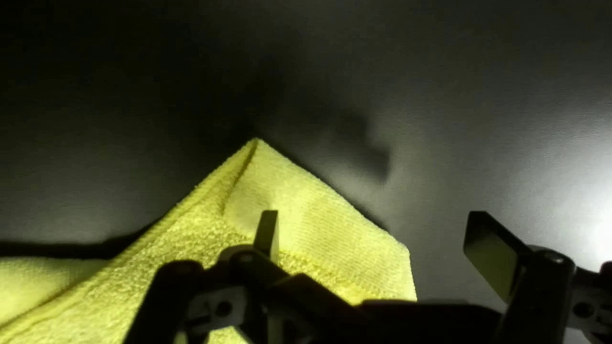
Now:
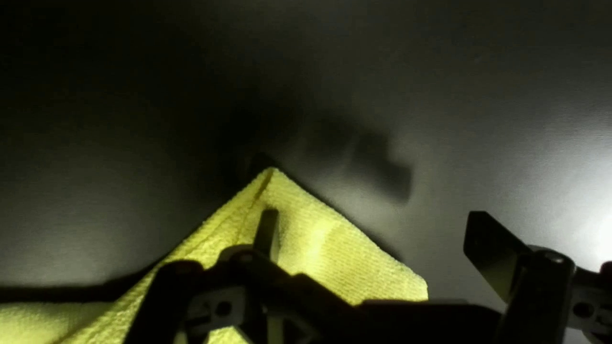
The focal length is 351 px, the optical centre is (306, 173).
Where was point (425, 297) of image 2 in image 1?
[407, 265]
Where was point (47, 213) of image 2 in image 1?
[50, 174]
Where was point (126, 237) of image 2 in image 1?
[123, 200]
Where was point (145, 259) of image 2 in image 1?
[142, 219]
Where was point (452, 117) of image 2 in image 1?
[432, 95]
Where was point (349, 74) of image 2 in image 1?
[334, 51]
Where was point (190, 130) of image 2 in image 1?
[182, 99]
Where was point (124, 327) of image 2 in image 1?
[121, 283]
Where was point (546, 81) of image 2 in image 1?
[524, 63]
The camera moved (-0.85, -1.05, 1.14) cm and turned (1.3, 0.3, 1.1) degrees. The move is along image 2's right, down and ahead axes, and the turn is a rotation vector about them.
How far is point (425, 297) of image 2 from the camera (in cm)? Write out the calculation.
Same point in image 1: (407, 265)
Lens distortion: small
With the camera's turn undone = (407, 265) rotated by (-1.3, -0.3, -1.1) degrees = (407, 271)
Parallax in y = 271 - 297 = -26 px
Pixels from centre = 271 - 173 = 98 px
Depth = (focal length * move down - pixels from centre * move ahead) / parallax = (351 * (-1.05) - 98 * 1.14) / (-26) = (-368.55 - 111.72) / (-26) = -480.27 / (-26) = 18.5 cm
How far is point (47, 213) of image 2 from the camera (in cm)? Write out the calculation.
Same point in image 1: (50, 174)
Lens distortion: small
With the camera's turn undone = (50, 174) rotated by (-1.3, -0.3, -1.1) degrees = (47, 187)
Parallax in y = 187 - 213 = -26 px
Pixels from centre = 187 - 173 = 14 px
Depth = (focal length * move down - pixels from centre * move ahead) / parallax = (351 * (-1.05) - 14 * 1.14) / (-26) = (-368.55 - 15.96) / (-26) = -384.51 / (-26) = 14.8 cm
